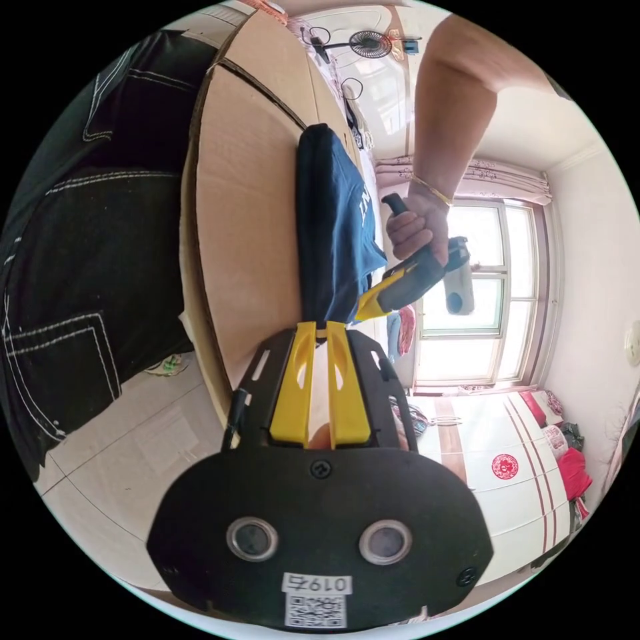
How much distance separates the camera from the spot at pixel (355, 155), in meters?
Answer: 0.866 meters.
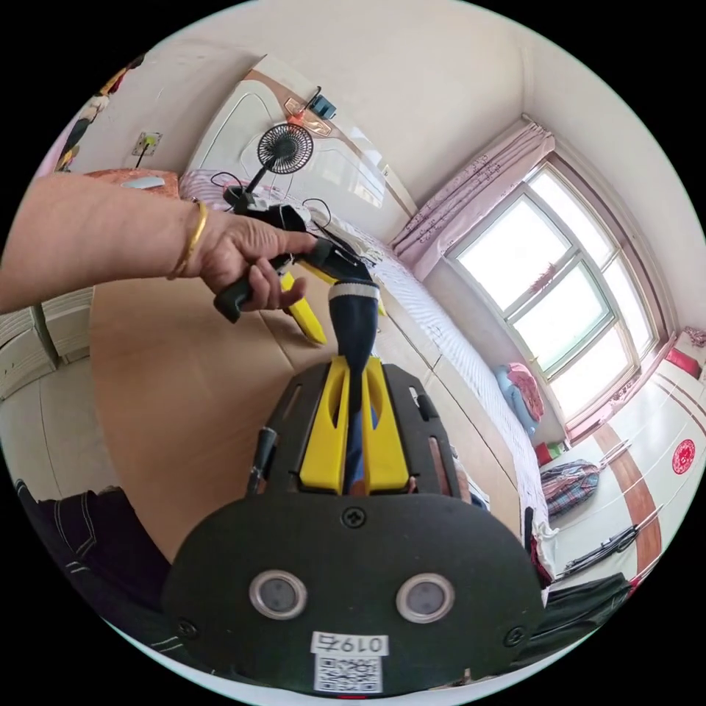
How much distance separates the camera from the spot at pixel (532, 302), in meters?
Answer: 2.450 meters.
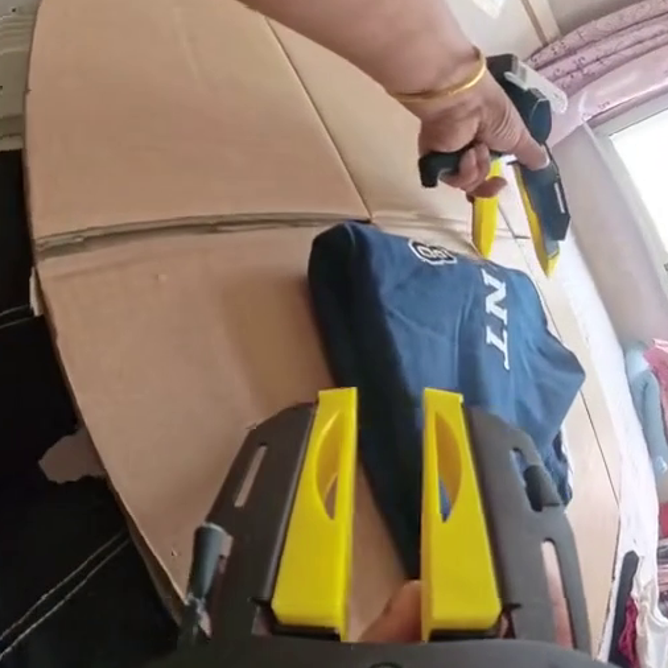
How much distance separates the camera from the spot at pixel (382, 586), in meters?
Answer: 0.254 meters.
